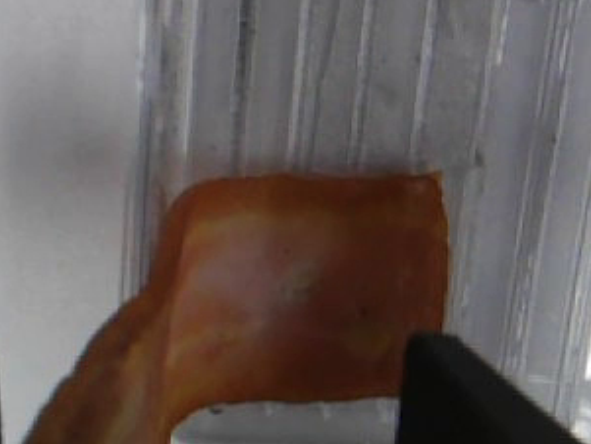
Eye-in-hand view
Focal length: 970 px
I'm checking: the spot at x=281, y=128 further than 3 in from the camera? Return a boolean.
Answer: True
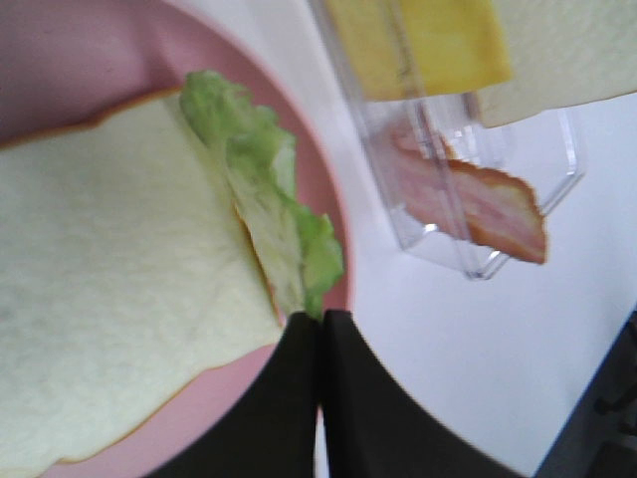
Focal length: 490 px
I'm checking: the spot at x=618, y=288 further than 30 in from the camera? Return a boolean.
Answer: False
